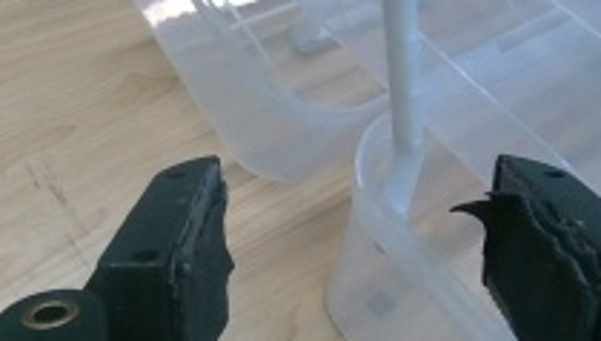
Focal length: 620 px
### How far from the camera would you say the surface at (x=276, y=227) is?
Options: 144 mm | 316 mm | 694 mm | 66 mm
316 mm

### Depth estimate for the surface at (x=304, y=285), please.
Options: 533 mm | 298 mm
298 mm

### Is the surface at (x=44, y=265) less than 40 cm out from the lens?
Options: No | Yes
Yes

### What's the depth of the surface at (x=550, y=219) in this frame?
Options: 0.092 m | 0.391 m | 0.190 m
0.092 m

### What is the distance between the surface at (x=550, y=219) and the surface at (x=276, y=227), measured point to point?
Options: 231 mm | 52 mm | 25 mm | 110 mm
231 mm

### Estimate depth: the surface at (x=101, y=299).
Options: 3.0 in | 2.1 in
3.0 in

